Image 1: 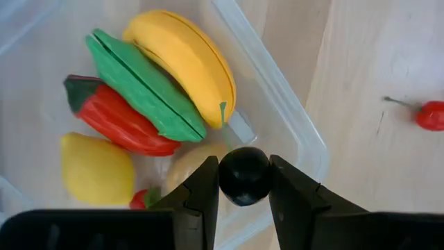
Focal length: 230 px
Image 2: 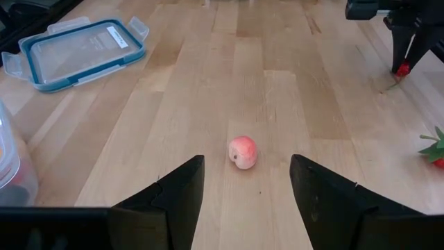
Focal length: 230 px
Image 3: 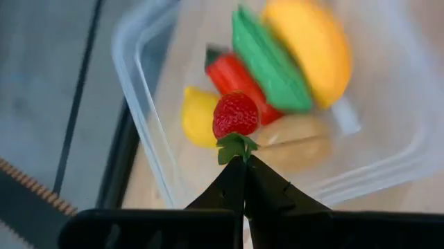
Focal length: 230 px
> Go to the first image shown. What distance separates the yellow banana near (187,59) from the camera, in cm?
13.9 cm or so.
